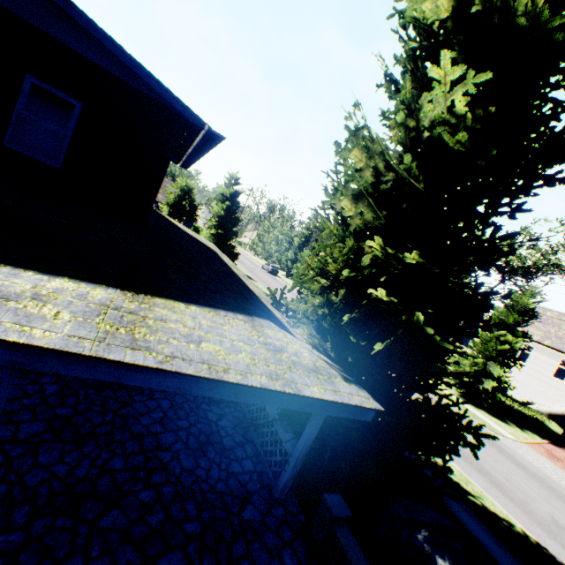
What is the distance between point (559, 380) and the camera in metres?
26.6

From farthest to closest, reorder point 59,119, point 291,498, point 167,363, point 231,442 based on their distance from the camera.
point 59,119
point 231,442
point 291,498
point 167,363

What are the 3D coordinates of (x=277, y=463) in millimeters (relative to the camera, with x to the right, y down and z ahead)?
(-114, 4242, 6605)

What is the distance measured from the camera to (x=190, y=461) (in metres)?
6.14

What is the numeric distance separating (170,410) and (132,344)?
4515 mm

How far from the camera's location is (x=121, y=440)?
586 centimetres

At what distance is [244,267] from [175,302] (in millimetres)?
38527

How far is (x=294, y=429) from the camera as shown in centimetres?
780

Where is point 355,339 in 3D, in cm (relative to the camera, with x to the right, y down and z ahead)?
(155, 121, 602)

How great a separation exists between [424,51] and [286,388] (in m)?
7.76

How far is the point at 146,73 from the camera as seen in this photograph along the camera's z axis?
20.8 feet

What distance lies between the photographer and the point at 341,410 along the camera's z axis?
17.3 ft

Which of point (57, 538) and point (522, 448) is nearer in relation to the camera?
point (57, 538)

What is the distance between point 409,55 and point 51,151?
16370 mm

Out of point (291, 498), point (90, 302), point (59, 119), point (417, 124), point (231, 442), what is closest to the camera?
point (90, 302)

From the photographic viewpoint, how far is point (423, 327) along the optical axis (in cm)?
530

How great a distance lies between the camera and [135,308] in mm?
4391

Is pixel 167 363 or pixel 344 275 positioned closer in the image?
pixel 167 363

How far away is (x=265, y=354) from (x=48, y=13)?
8.33m

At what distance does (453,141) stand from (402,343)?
451 cm

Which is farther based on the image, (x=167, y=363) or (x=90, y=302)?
(x=90, y=302)

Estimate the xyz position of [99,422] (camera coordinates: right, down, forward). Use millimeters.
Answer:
(-3924, 2997, 6051)

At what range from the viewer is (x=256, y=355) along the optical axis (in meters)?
4.98
